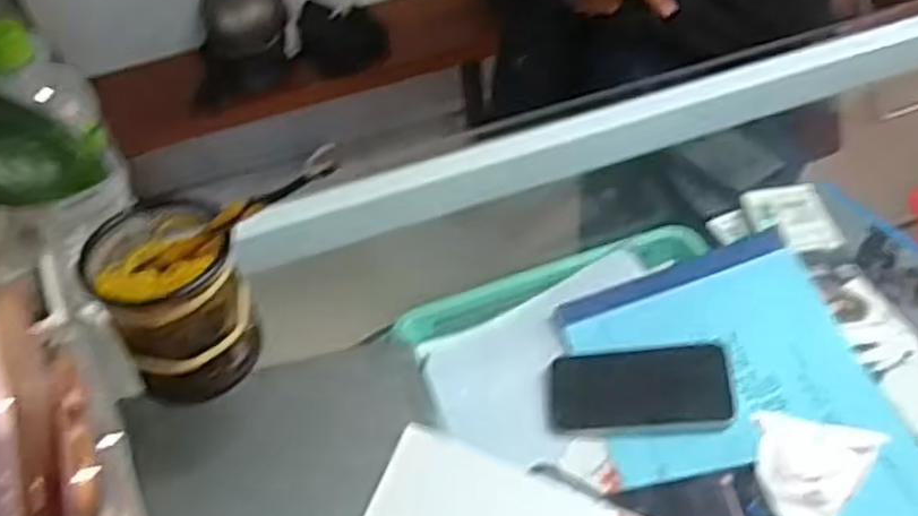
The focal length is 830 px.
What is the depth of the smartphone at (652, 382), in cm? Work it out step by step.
Edge pixels: (546, 399), (732, 382)
Physical size across the line of sight ~ 15.7 cm
Apparent size = sqrt((732 - 546)**2 + (399 - 382)**2) = 187 px
Distance = focal length * physical size / apparent size = 830 * 15.7 / 187 = 69.7 cm
